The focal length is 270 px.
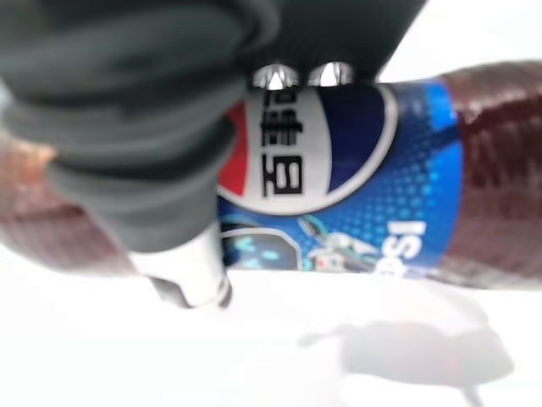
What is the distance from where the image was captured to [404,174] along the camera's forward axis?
0.062 m

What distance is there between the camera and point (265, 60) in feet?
0.229

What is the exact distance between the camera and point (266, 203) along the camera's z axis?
6.6 centimetres

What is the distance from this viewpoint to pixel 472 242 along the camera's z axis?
65 millimetres

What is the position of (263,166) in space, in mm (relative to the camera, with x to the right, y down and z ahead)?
(1, -12, 65)

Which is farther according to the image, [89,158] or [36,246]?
[36,246]

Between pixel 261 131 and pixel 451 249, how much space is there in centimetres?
5.7

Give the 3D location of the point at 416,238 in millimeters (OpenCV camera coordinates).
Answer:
(39, 6, 67)

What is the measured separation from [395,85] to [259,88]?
0.035 m

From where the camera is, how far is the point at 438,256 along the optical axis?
0.071 meters

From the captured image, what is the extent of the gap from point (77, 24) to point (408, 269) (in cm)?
8.6

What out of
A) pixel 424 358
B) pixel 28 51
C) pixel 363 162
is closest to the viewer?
pixel 28 51

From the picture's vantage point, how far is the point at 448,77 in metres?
0.067

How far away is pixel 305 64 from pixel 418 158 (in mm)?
39

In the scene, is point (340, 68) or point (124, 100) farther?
point (340, 68)

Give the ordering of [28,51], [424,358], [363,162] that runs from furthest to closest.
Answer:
[424,358]
[363,162]
[28,51]

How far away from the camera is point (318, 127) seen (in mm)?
65

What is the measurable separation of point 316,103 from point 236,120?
0.82 inches

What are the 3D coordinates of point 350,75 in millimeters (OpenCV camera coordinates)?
(26, -40, 76)

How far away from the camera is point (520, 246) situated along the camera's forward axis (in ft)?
0.207

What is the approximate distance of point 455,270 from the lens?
7.3 cm

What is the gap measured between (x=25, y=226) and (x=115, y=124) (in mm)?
58

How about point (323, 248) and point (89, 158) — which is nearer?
point (89, 158)
